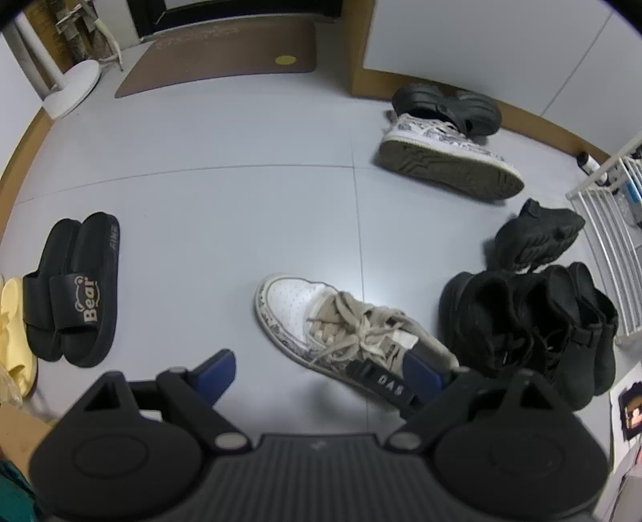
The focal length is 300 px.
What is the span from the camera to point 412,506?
0.04m

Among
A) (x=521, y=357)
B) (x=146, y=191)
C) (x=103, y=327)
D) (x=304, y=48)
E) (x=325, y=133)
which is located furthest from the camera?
(x=304, y=48)

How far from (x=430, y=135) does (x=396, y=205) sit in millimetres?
143

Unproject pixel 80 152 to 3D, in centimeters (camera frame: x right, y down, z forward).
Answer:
(-58.7, -31.8, 49.9)

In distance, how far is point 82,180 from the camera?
47.4 cm

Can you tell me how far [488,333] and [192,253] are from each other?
48.0 centimetres

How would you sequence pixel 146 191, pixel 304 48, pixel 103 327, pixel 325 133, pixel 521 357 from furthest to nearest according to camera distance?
pixel 304 48 → pixel 325 133 → pixel 146 191 → pixel 103 327 → pixel 521 357

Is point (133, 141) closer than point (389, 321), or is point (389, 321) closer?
point (389, 321)

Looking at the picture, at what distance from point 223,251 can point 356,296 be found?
21.7cm

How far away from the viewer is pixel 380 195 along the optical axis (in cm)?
49.7

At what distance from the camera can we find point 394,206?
1.617ft

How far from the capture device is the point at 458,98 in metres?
0.48

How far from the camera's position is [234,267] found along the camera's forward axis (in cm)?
44.1

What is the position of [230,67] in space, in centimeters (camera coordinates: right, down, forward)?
(-23.0, -55.6, 59.6)

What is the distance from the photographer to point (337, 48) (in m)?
0.65

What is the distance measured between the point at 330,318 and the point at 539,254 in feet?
1.30

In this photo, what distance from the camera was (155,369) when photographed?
385 mm

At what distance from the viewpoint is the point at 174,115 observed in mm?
535

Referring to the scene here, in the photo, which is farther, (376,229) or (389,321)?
(376,229)

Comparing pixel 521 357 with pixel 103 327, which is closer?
pixel 521 357

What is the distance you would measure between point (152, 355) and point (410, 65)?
71.6 centimetres

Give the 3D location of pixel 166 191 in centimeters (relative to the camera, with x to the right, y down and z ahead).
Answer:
(-27.9, -16.6, 47.4)

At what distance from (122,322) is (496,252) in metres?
0.64
